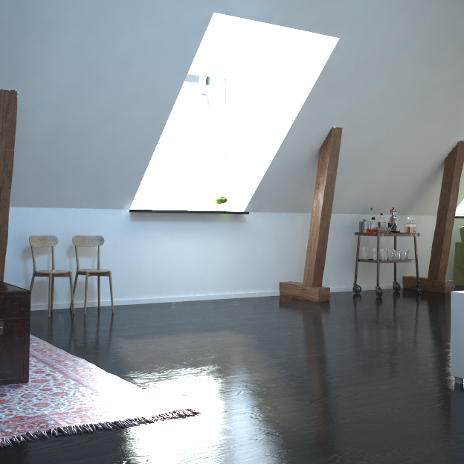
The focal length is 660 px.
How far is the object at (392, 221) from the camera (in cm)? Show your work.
Edge pixels: (392, 208), (393, 232)
True size ≈ 29.8 cm
Size in the image = √((393 − 392)² + (232 − 208)²) = 24 px
Depth = focal length × true size / size in the image = 660 × 29.8 / 24 = 819.5 cm
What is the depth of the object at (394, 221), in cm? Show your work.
Edge pixels: (393, 208), (396, 232)
True size ≈ 30.3 cm
Size in the image = √((396 − 393)² + (232 − 208)²) = 24 px
Depth = focal length × true size / size in the image = 660 × 30.3 / 24 = 833.2 cm
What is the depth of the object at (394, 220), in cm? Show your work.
Edge pixels: (393, 208), (396, 232)
True size ≈ 29.6 cm
Size in the image = √((396 − 393)² + (232 − 208)²) = 24 px
Depth = focal length × true size / size in the image = 660 × 29.6 / 24 = 814.0 cm
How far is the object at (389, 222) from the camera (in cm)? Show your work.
Edge pixels: (391, 209), (389, 232)
True size ≈ 28.7 cm
Size in the image = √((391 − 389)² + (232 − 209)²) = 23 px
Depth = focal length × true size / size in the image = 660 × 28.7 / 23 = 823.6 cm
